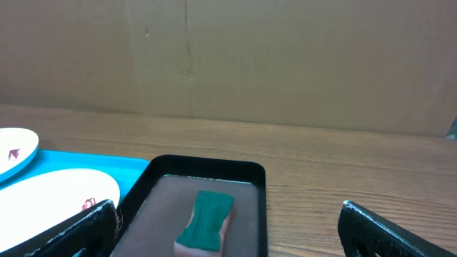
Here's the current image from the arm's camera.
1. What is the projected distance from the fingertips to the green sponge along the approach direction?
11.6 centimetres
2. from the fingertips, is the white plate at (40, 200) under 20 centimetres away
nope
3. how far sideways is the green sponge from the tool tip
left by 3.2 centimetres
